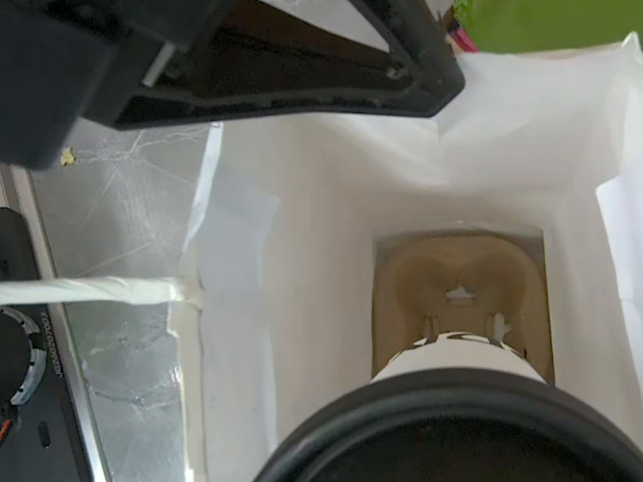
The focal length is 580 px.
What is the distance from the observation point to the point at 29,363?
43.0cm

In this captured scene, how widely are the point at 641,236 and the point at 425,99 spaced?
79 mm

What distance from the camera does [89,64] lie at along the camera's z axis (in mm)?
82

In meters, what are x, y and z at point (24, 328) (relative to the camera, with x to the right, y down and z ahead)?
(-0.186, 0.055, 0.436)

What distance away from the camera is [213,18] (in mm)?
82

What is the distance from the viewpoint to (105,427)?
0.42 m

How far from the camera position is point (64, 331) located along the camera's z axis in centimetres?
44.7

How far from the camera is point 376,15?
0.12m

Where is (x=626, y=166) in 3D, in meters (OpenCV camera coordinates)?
(0.094, -0.022, 0.164)

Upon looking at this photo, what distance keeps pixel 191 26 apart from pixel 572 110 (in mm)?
128

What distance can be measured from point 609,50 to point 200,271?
11.5cm

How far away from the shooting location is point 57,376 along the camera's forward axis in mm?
435

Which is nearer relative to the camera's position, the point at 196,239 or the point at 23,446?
the point at 196,239

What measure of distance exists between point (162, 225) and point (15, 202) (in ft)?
0.36

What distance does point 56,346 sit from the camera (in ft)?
1.47

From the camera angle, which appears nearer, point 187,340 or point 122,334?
point 187,340

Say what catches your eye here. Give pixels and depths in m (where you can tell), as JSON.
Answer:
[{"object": "brown pulp cup carrier", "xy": [459, 274]}, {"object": "black lid", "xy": [459, 478], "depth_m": 0.079}]

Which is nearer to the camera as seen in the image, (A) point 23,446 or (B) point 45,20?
(B) point 45,20
